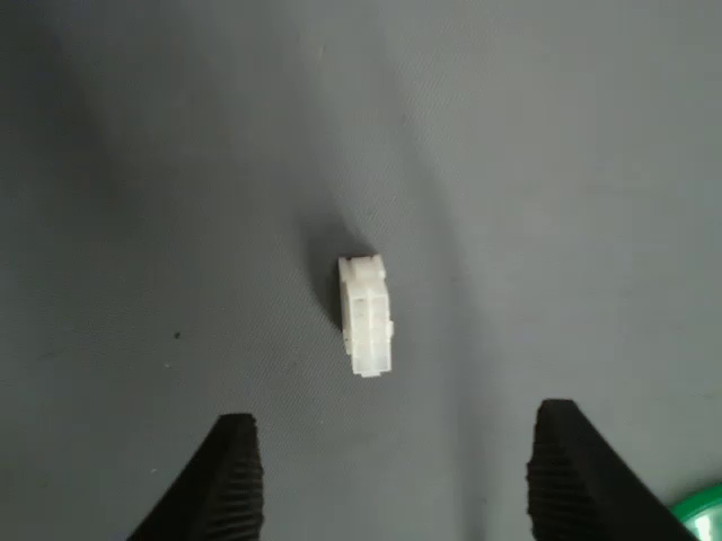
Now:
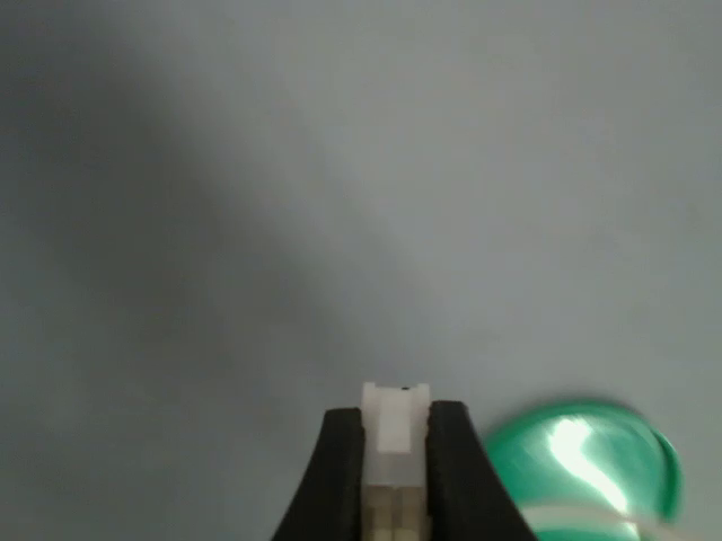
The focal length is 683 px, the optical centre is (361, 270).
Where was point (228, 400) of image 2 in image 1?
[454, 389]
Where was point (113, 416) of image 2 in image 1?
[334, 379]
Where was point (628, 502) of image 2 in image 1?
out of view
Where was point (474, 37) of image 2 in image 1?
out of view
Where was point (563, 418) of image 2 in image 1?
out of view
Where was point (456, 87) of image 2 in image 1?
out of view
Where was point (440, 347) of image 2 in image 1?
[685, 383]
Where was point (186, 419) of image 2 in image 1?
[405, 399]
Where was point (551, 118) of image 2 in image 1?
out of view
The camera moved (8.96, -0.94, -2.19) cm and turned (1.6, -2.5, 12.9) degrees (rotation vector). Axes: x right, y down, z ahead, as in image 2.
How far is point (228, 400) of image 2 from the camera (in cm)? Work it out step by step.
Match in image 1: (454, 389)
Lens distortion: small
Without the rotation = (454, 389) rotated by (-1.6, 2.5, -12.9) degrees = (512, 382)
Disparity in x = 512 - 228 = 284 px
Pixels from centre = 512 - 361 = 151 px
Depth = (focal length * move right - pixels from centre * move ahead) / disparity = (683 * 8.96 - 151 * (-2.19)) / 284 = (6119.68 - (-330.69)) / 284 = 6450.37 / 284 = 22.7 cm
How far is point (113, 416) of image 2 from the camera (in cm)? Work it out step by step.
Match in image 1: (334, 379)
Lens distortion: small
Without the rotation = (334, 379) rotated by (-1.6, 2.5, -12.9) degrees = (391, 398)
Disparity in x = 391 - 113 = 278 px
Pixels from centre = 391 - 361 = 30 px
Depth = (focal length * move right - pixels from centre * move ahead) / disparity = (683 * 8.96 - 30 * (-2.19)) / 278 = (6119.68 - (-65.7)) / 278 = 6185.38 / 278 = 22.2 cm
